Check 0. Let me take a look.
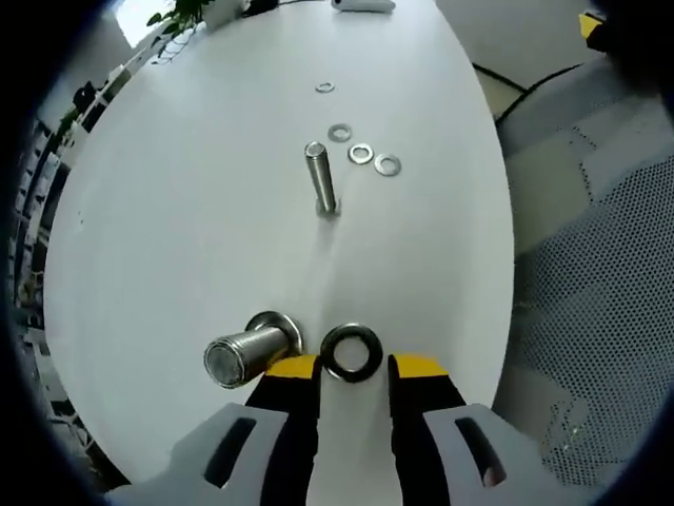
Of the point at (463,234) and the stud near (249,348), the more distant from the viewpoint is the point at (463,234).
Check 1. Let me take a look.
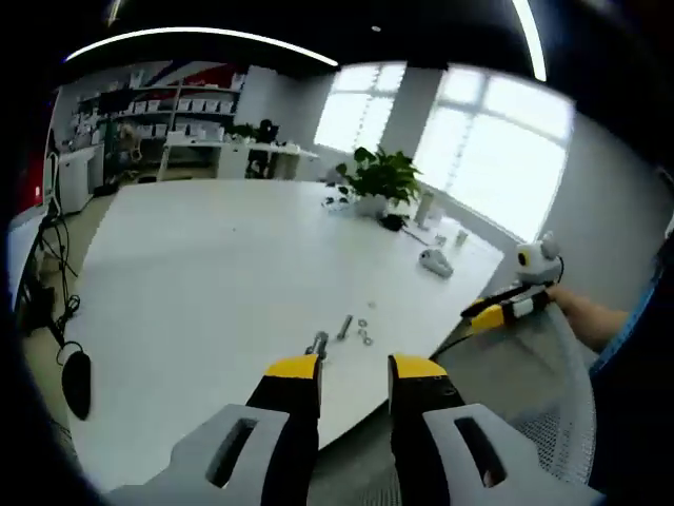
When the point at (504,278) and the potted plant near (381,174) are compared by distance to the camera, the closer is the potted plant near (381,174).
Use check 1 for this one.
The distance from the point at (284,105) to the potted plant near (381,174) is 502.8 cm.
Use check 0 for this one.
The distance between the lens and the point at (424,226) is 14.8 cm.
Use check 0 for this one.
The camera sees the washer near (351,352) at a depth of 13.2 cm.
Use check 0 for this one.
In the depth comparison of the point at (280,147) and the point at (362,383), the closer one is the point at (362,383).
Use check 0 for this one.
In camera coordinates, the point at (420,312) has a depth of 13.6 cm.
